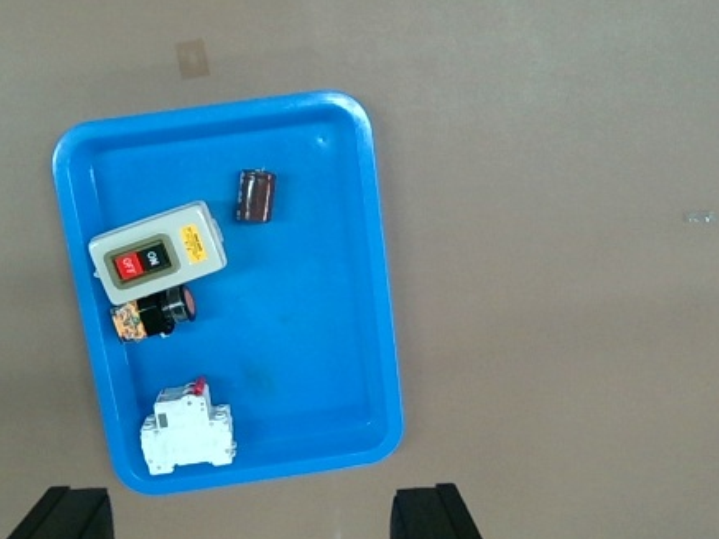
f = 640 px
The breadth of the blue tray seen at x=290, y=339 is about 0.260m.
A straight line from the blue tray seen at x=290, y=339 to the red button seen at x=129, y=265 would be 0.163m long.
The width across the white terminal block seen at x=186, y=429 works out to 0.079m.
